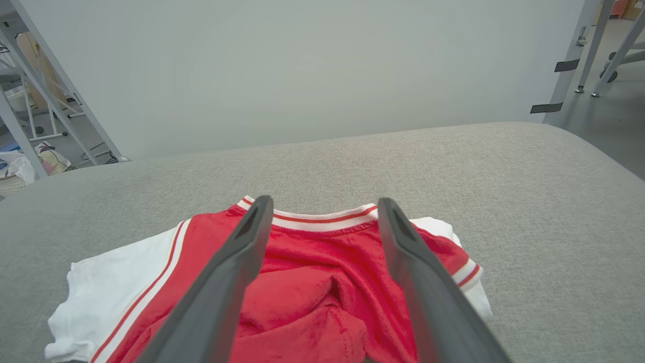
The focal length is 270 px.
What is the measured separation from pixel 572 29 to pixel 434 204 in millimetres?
533

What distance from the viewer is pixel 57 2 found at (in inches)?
20.92

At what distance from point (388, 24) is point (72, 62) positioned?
776 millimetres

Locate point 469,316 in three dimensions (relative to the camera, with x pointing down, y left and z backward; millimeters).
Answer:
(32, -35, -63)

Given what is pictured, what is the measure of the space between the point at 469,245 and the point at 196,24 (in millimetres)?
643

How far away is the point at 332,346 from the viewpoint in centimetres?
15.7

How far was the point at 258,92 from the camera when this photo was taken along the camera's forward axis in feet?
2.080

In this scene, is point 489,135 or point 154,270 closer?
point 154,270

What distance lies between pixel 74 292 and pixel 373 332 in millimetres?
301

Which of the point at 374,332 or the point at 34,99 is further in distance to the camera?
the point at 34,99

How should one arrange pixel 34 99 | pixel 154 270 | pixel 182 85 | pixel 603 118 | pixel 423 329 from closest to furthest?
1. pixel 423 329
2. pixel 154 270
3. pixel 182 85
4. pixel 603 118
5. pixel 34 99

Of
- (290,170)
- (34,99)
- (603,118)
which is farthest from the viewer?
(34,99)

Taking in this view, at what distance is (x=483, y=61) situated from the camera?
0.552 metres

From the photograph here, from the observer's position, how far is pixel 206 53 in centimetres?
58.6

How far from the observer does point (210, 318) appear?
0.197 ft

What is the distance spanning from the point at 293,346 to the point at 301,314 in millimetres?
19

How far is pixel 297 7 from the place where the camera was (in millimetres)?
514

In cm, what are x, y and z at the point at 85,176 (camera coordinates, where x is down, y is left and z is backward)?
(-1.0, 45.7, -48.4)

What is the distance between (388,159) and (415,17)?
0.333m

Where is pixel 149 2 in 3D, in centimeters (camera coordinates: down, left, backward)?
(-37.7, 36.3, -52.4)

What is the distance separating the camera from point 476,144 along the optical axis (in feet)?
1.263

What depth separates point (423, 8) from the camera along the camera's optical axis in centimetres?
50.1

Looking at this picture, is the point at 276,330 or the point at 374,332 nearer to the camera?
the point at 276,330
